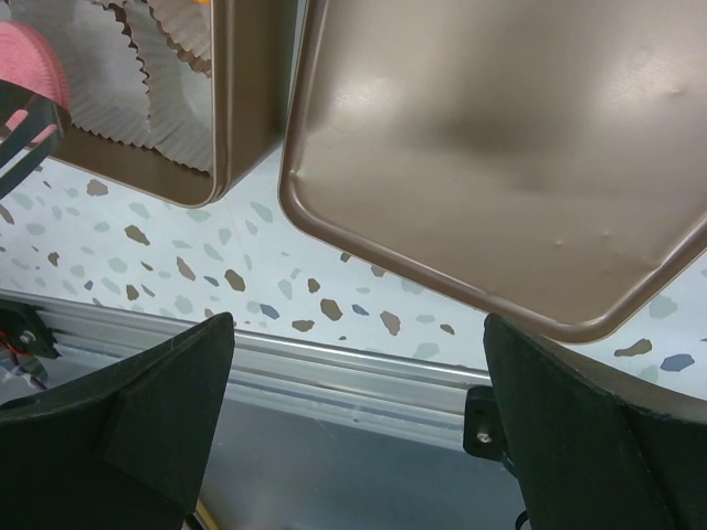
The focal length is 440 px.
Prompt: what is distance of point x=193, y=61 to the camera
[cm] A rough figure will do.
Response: 18 centimetres.

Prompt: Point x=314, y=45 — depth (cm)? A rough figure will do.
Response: 19 centimetres.

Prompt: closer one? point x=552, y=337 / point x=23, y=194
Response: Point x=552, y=337.

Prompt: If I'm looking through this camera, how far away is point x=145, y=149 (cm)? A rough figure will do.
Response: 22 centimetres.

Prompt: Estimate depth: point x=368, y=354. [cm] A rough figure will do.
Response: 30 centimetres.

